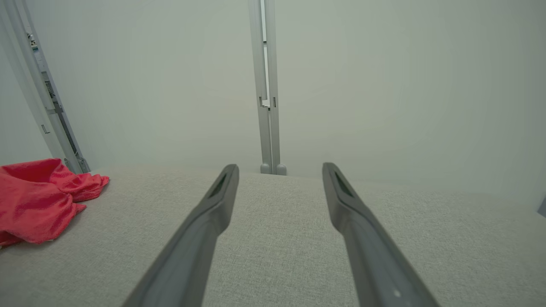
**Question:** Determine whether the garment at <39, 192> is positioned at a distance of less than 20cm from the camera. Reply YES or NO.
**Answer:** NO

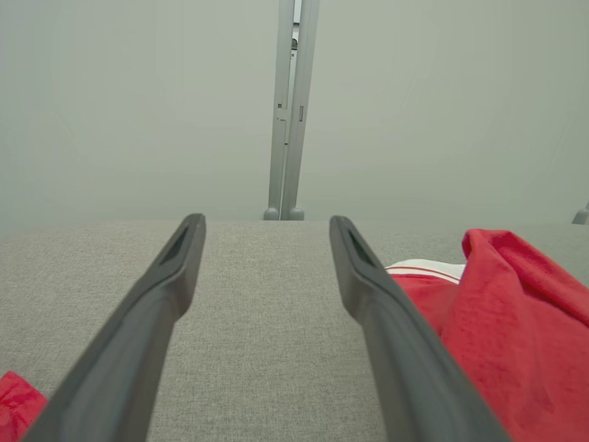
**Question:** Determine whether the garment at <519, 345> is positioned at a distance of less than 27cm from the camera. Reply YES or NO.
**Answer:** YES

